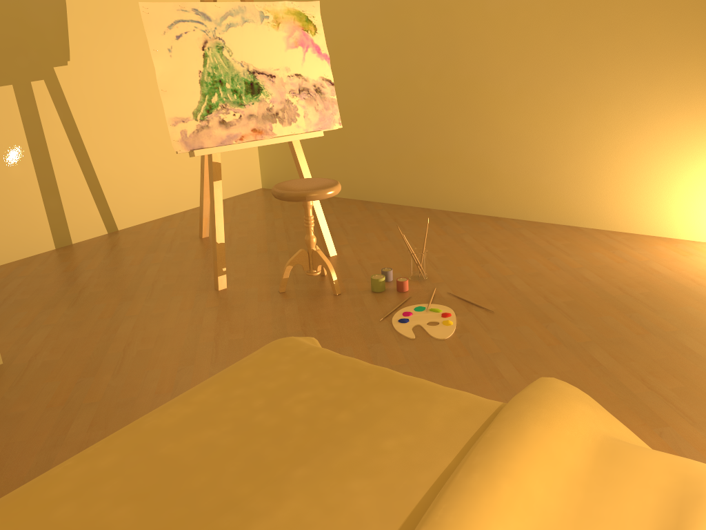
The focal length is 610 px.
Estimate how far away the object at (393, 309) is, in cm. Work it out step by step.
Opposite edges: (380, 321), (410, 296)
Real size ~ 18.5 cm
Apparent size = sqrt((410 - 380)**2 + (321 - 296)**2) = 39 px
Depth = focal length * real size / apparent size = 610 * 18.5 / 39 = 289.4 cm
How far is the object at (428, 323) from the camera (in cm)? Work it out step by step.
Opposite edges: (392, 321), (456, 321)
Real size ~ 29.3 cm
Apparent size = 456 - 392 = 64 px
Depth = focal length * real size / apparent size = 610 * 29.3 / 64 = 279.3 cm
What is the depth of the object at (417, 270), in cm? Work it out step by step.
Opposite edges: (420, 255), (421, 280)
Real size ~ 13.6 cm
Apparent size = sqrt((421 - 420)**2 + (280 - 255)**2) = 25 px
Depth = focal length * real size / apparent size = 610 * 13.6 / 25 = 331.8 cm
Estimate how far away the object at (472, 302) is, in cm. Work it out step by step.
Opposite edges: (447, 292), (493, 311)
Real size ~ 24.0 cm
Apparent size = sqrt((493 - 447)**2 + (311 - 292)**2) = 50 px
Depth = focal length * real size / apparent size = 610 * 24.0 / 50 = 292.8 cm
